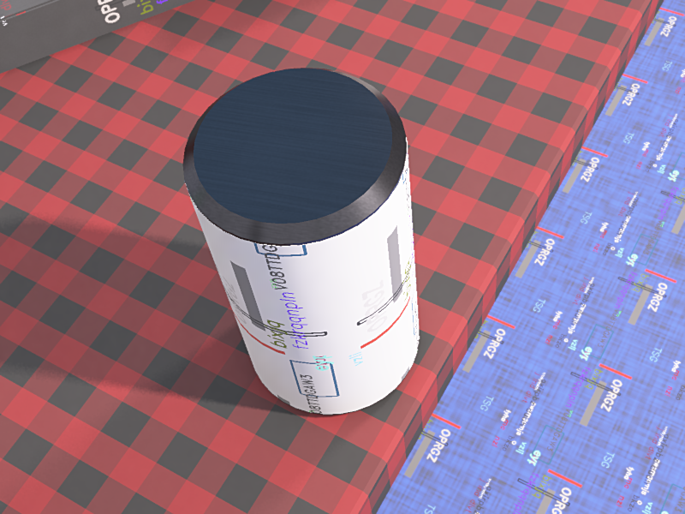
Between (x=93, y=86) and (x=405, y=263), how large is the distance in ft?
0.752

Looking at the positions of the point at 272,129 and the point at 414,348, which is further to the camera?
the point at 414,348

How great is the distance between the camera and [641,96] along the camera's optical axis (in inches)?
57.26

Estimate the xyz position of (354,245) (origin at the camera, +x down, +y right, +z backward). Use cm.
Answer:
(-0.3, 0.4, -27.8)

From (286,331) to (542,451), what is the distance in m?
0.919

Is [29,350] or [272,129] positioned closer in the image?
[272,129]

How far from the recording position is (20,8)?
46.6cm

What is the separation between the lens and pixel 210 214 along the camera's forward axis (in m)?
0.276

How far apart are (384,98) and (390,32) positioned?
192 millimetres

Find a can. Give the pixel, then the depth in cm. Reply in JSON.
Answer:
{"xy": [311, 233], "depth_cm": 26.9}

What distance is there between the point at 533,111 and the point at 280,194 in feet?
0.659

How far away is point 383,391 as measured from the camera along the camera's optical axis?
1.182ft

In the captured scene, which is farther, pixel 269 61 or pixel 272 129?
pixel 269 61

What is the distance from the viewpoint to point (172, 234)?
16.60 inches

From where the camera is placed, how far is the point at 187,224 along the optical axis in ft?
1.390

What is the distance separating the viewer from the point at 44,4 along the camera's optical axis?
1.532 ft

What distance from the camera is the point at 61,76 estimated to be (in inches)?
18.91

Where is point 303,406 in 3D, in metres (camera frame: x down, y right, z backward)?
(0.055, -0.014, -0.362)
